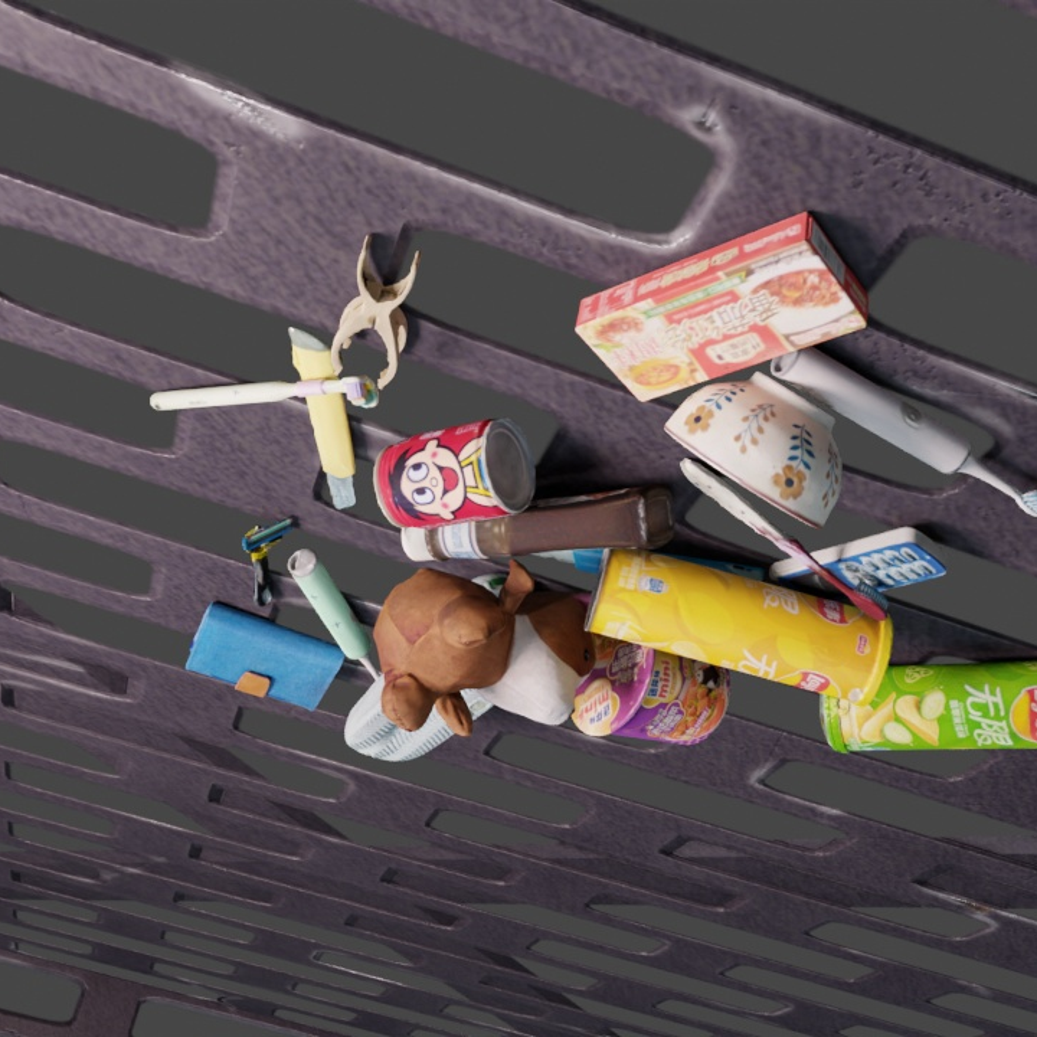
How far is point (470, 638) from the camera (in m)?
0.92
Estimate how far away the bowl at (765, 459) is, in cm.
80.1
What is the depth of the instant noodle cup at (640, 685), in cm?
106.7
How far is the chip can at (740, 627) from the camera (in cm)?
96.1
